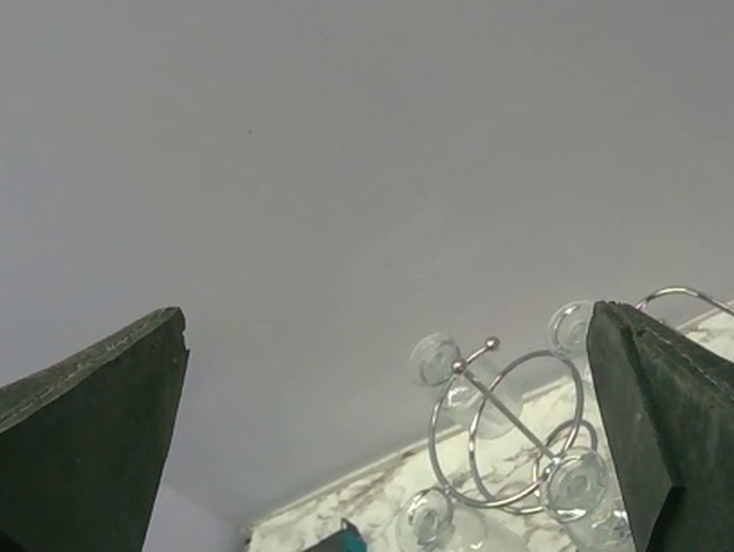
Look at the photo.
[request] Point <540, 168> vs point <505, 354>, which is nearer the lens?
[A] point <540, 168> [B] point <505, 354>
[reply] A
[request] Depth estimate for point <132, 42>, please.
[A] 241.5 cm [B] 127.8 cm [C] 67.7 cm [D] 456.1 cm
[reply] C
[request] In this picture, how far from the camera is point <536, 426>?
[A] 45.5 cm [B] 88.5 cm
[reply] B
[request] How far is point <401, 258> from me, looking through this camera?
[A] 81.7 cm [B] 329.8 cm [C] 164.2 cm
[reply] A
